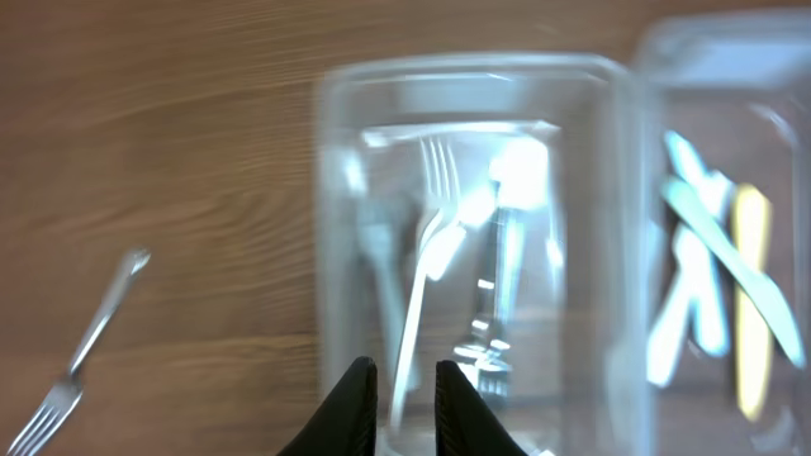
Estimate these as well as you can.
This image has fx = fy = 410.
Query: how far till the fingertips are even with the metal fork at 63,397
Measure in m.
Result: 0.183 m
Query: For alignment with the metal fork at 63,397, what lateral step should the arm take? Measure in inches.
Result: Left by 11.8 in
